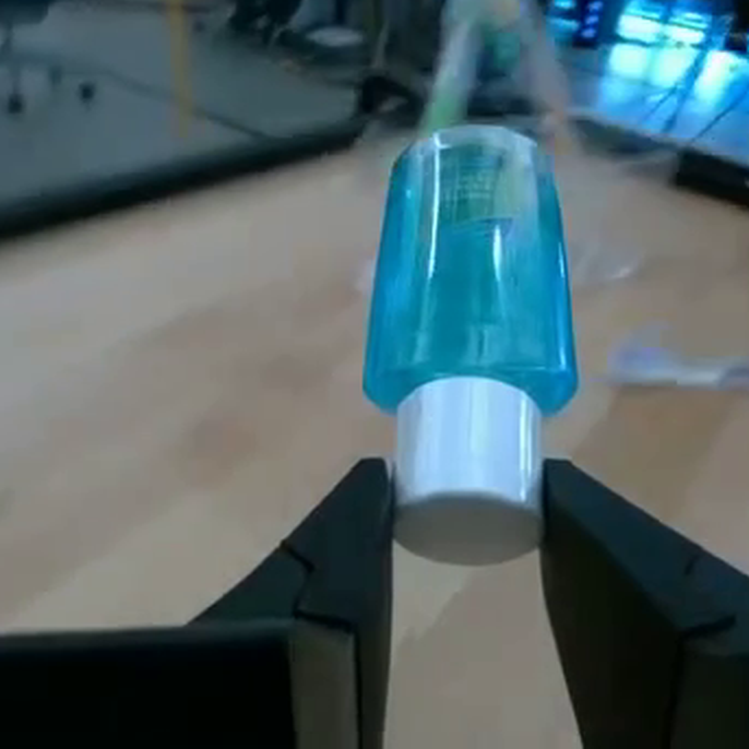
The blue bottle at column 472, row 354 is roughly 33 mm across.
